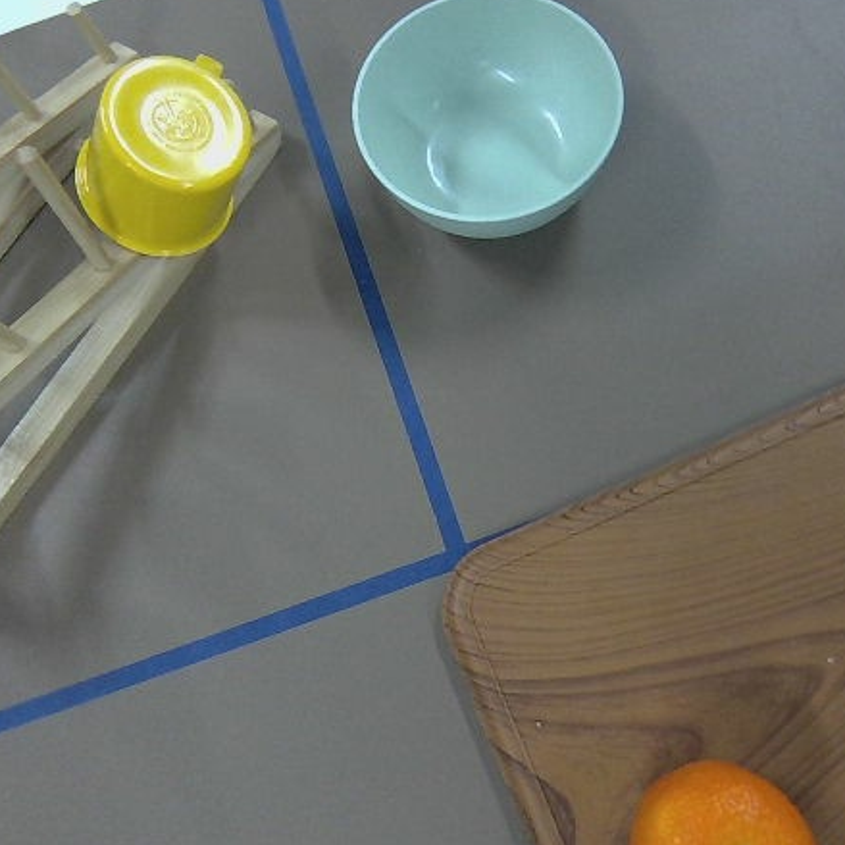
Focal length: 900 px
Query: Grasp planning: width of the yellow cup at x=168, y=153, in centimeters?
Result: 6 centimeters.
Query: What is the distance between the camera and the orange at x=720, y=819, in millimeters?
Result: 333 millimeters.
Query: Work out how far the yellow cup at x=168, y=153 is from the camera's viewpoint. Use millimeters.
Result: 386 millimeters.
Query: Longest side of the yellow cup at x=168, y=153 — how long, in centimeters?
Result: 10 centimeters.
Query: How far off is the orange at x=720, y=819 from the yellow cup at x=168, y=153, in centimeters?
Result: 35 centimeters.
